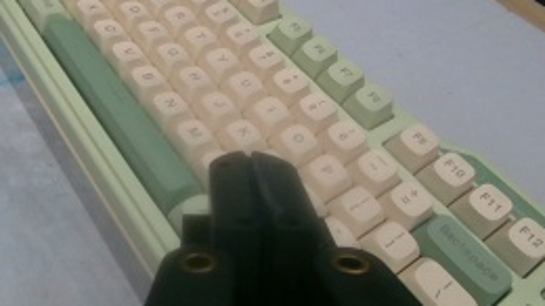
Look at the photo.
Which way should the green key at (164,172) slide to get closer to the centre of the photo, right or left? right
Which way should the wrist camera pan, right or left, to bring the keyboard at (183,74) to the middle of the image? left
